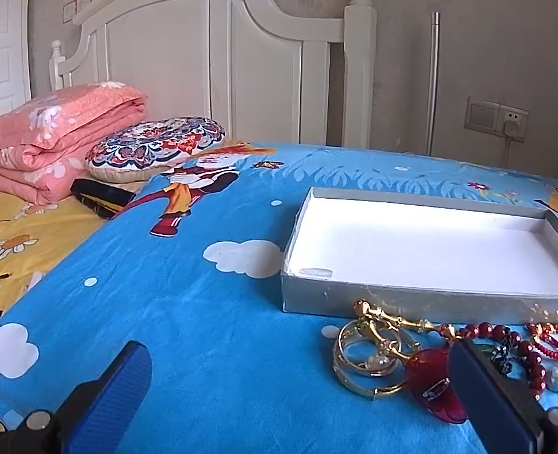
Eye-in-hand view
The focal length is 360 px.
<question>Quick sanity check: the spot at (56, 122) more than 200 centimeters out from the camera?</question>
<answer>Nope</answer>
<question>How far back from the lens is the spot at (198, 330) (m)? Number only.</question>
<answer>0.242</answer>
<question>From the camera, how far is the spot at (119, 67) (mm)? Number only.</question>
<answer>1245</answer>
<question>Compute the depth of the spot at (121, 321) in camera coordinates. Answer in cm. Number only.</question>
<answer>24.9</answer>
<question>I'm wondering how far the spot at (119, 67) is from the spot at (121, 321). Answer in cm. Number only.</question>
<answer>133.4</answer>
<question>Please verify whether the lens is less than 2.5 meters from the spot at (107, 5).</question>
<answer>Yep</answer>
